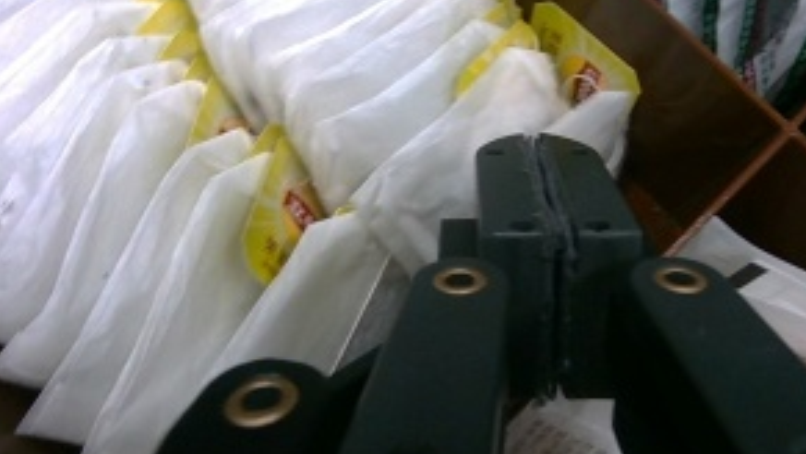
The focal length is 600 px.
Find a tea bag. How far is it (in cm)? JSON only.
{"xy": [65, 413], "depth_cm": 8.8}
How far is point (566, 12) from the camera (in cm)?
13.3
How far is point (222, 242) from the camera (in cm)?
10.4
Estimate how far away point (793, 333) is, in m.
0.09
